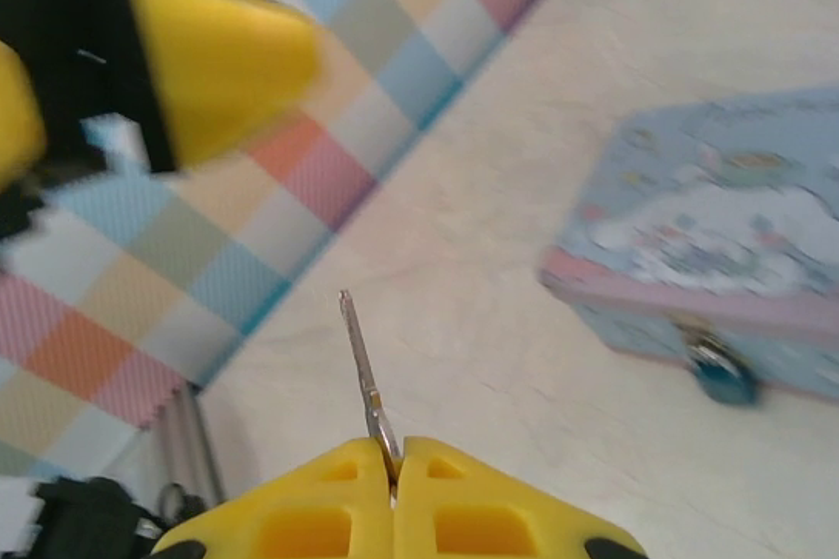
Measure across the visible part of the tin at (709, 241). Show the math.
Physical size ≈ 15.4 cm
Edges: (709, 102), (709, 396)
Apparent size = 396 − 102 = 294 px
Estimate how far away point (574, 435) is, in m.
0.346
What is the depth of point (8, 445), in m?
0.699
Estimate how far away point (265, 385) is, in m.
0.619
